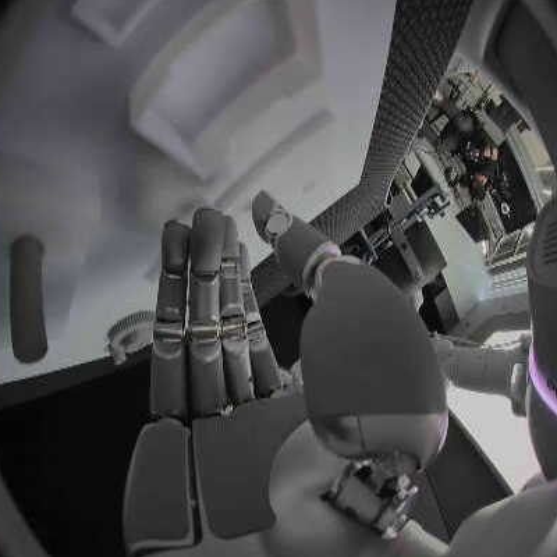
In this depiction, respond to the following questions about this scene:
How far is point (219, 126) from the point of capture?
0.078 metres

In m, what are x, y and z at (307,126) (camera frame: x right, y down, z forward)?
(0.018, -0.081, 0.108)

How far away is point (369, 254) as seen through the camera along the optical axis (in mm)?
1087

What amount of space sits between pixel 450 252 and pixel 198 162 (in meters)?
3.501

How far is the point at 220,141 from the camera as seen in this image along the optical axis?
0.281ft

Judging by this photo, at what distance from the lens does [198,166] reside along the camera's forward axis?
0.298 feet

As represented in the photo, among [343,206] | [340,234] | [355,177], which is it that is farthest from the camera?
[340,234]

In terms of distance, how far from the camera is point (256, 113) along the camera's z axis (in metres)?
0.083

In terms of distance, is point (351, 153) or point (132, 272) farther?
point (351, 153)

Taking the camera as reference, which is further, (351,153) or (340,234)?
(340,234)

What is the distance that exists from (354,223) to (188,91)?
0.498 meters

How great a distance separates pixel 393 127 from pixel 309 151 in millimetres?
131

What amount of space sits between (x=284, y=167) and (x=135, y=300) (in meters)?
0.164

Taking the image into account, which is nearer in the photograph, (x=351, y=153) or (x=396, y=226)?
(x=351, y=153)

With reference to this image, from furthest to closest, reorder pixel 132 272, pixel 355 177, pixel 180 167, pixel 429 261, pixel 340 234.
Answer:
pixel 429 261
pixel 340 234
pixel 355 177
pixel 132 272
pixel 180 167

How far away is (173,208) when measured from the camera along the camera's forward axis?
0.335 ft

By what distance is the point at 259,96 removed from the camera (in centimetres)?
7.5

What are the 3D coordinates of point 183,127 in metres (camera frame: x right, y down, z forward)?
(-0.043, -0.054, 0.067)

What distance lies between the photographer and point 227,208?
0.134 meters

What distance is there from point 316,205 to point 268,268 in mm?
152

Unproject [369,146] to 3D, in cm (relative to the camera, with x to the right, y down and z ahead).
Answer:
(10.5, -12.4, 18.2)

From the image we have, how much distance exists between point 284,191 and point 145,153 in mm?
114

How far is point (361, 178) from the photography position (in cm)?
24.7
